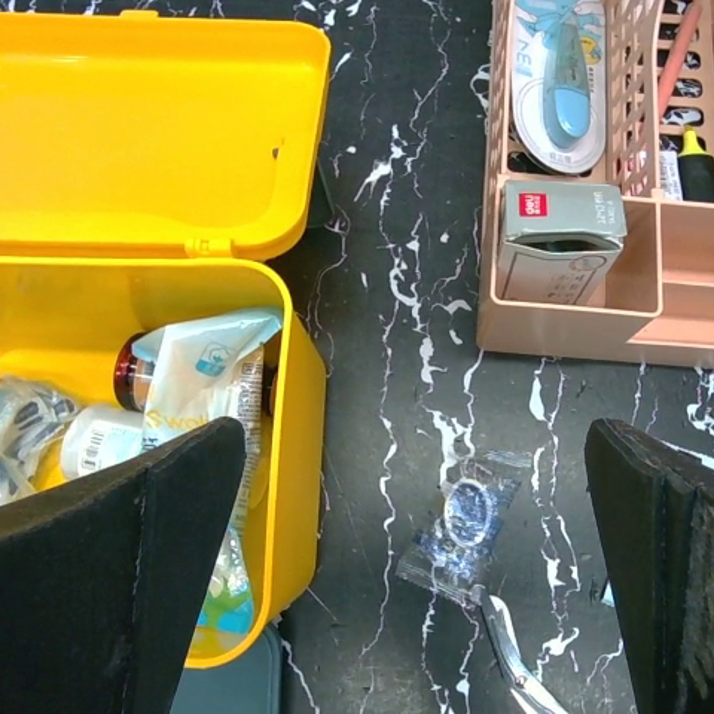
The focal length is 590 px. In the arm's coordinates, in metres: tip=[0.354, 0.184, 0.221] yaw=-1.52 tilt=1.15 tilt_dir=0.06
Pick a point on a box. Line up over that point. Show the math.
Box: pixel (561, 229)
Going straight down, the gripper lands at: (430, 483)
Error right in the picture ~ 0.060 m
Error up in the picture ~ 0.101 m
Picture right, in the arm's axes = (cos(yaw), sin(yaw)) = (cos(-1.52), sin(-1.52)) = (0.051, -0.999)
Picture up, in the arm's axes = (-sin(yaw), cos(yaw)) = (0.999, 0.051)
Move = error right * picture right + error up * picture up = 0.060 * (0.051, -0.999) + 0.101 * (0.999, 0.051) = (0.104, -0.055) m
Target = tip + move = (0.354, 0.184) + (0.104, -0.055) = (0.458, 0.129) m
Length of the move = sqrt(0.104**2 + (-0.055)**2) = 0.118 m
Already lined up (within 0.02 m)? 0.118 >= 0.02, so no
